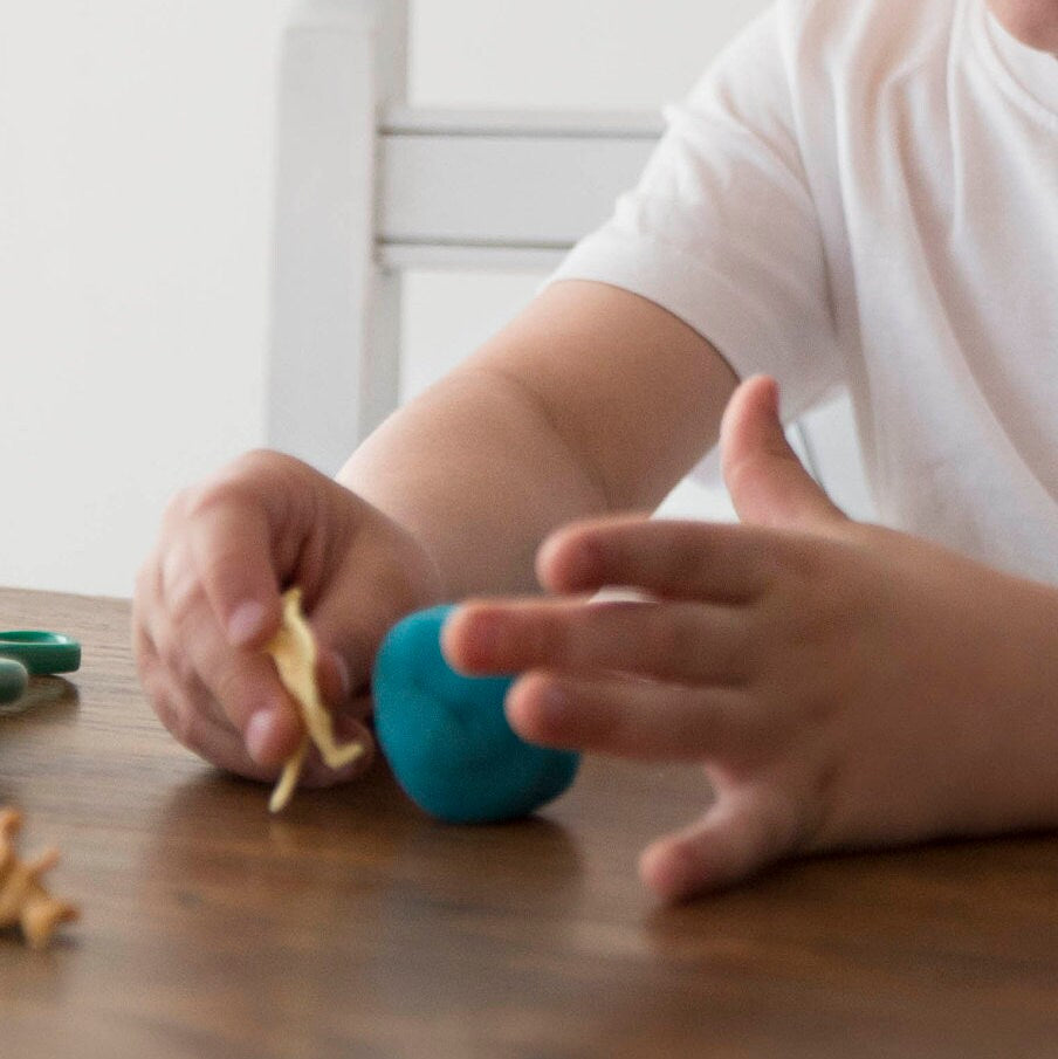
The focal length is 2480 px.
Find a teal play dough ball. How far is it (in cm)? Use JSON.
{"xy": [455, 733], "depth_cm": 61.5}
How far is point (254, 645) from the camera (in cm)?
65.1
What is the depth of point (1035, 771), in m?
0.625
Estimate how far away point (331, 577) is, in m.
0.715
